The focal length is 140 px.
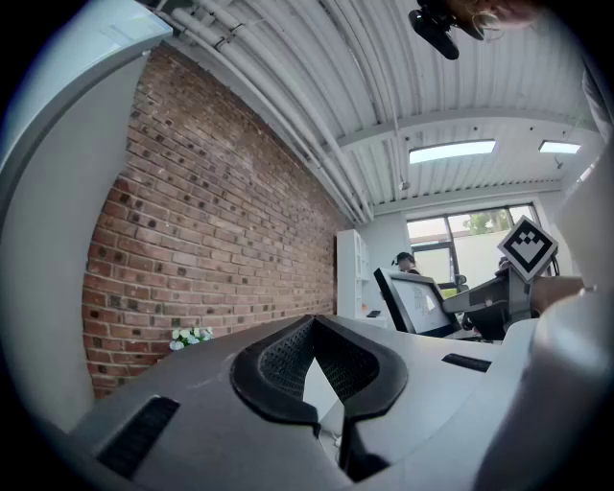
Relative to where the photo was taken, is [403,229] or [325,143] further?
[403,229]

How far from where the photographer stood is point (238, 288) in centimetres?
78.0

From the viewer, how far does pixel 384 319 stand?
141.1cm

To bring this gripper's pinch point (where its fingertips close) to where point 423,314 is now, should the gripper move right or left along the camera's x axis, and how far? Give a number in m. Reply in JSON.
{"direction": "right", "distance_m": 0.143}

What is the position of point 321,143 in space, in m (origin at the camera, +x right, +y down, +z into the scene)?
(0.169, -1.328, 1.671)

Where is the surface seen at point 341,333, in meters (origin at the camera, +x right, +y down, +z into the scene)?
(0.019, 0.053, 0.079)

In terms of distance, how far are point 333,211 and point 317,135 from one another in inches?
42.52

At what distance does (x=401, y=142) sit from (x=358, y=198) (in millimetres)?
1065

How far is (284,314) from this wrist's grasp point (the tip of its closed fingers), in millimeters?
1089

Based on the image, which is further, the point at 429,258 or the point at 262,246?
the point at 429,258

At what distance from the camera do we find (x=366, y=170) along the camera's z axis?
203.7 cm

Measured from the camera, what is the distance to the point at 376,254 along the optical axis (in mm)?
2630

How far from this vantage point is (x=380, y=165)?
1.925 metres

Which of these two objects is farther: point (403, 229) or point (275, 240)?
point (403, 229)

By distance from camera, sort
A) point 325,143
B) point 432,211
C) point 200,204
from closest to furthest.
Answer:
point 200,204
point 325,143
point 432,211

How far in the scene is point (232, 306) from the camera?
731 millimetres

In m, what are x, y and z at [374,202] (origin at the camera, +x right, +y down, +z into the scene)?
(1.377, -0.886, 2.841)

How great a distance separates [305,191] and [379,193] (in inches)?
69.35

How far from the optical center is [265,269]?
97.1cm

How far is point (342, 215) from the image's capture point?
8.204 ft

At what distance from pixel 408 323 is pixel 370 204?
3.055m

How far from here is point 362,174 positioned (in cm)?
212.3

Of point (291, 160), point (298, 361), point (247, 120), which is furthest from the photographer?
point (291, 160)

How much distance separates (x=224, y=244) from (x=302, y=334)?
2.643 feet

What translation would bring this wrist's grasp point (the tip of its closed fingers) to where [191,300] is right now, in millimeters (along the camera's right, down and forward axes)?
(-561, 209, 443)

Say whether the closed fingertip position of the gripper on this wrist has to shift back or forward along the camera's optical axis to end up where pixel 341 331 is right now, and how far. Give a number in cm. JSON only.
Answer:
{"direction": "back", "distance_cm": 2.9}

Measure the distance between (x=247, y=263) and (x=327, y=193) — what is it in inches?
64.84
